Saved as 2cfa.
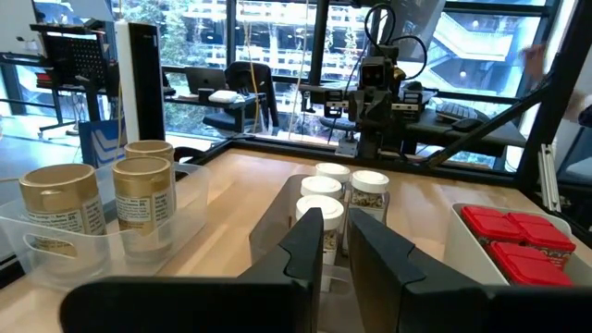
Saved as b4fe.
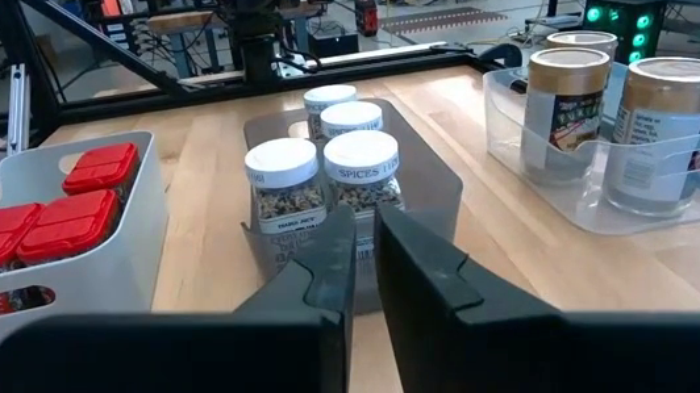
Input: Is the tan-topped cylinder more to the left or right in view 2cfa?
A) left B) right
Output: A)
